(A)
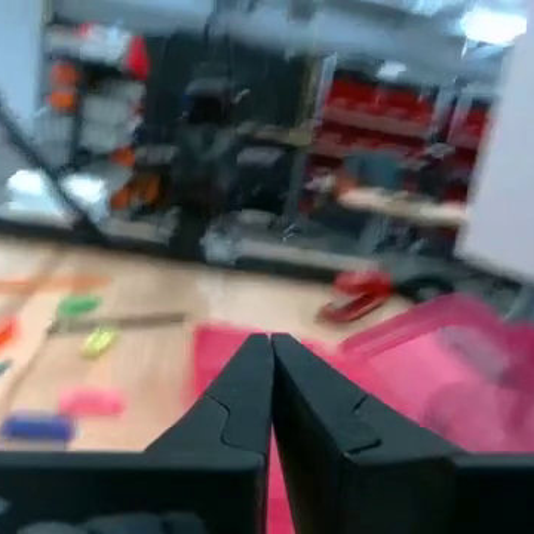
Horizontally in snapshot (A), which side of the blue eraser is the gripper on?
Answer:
right
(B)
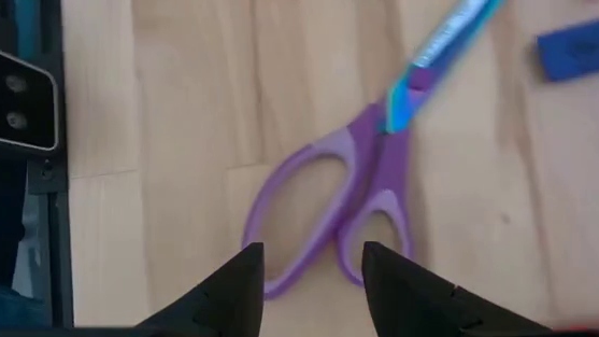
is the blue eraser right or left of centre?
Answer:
right
